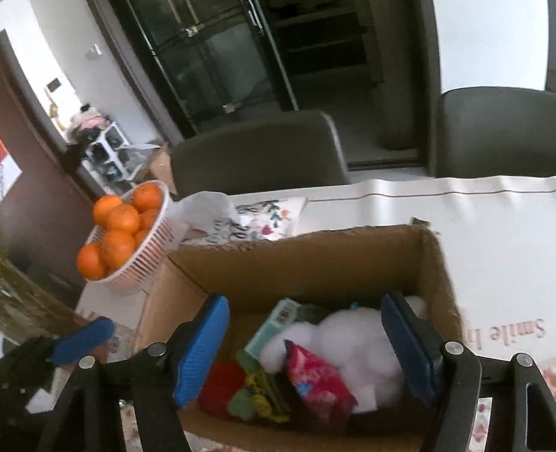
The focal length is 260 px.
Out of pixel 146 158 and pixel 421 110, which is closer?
pixel 421 110

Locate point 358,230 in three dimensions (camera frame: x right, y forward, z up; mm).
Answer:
(55, 178, -3)

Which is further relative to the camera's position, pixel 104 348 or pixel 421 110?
pixel 421 110

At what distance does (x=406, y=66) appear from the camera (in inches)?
41.25

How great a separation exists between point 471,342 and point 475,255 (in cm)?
11.6

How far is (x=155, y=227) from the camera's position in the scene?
1.364 feet

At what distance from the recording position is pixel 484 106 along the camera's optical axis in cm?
31.7

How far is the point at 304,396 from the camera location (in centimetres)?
15.5

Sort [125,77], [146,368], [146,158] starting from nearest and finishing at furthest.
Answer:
[146,368]
[125,77]
[146,158]

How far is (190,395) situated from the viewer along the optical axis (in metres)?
0.069

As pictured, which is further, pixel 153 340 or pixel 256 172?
pixel 256 172

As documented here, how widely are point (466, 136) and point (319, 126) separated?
0.255m

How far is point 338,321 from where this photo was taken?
0.644 ft

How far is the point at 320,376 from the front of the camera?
0.546 ft

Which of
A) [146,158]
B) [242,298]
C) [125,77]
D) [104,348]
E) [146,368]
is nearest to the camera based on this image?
[146,368]

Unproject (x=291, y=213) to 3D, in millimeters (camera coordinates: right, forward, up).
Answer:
(19, 373, 17)

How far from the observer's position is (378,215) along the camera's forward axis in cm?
36.3

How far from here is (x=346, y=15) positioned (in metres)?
2.017

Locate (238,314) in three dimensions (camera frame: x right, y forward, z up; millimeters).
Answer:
(-53, 329, -115)

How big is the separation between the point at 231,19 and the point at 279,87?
0.440 meters

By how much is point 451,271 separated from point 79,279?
2.003 metres

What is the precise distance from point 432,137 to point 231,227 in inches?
46.98

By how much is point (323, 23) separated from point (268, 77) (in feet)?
5.765
